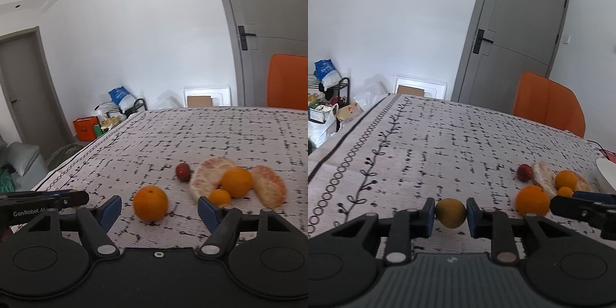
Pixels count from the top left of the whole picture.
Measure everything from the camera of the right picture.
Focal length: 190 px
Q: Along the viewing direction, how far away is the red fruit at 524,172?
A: 10.4 inches.
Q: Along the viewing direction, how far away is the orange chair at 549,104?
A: 33.6 inches.
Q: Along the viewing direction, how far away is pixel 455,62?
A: 60.8 inches.
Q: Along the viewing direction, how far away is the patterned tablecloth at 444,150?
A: 11.1 inches.
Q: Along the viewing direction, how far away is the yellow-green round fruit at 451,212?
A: 5.1 inches.
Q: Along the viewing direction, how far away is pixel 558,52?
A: 58.8 inches.
